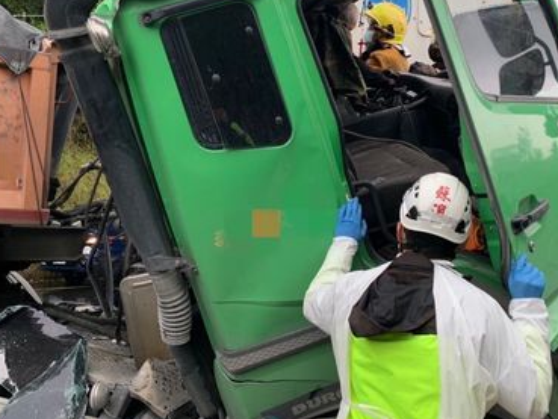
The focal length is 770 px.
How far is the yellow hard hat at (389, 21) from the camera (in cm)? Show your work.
Edge pixels: (388, 1), (388, 42)
Actual size ~ 20.0 cm
Apparent size = 42 - 1 = 41 px
Depth = focal length * actual size / apparent size = 770 * 20.0 / 41 = 375.6 cm
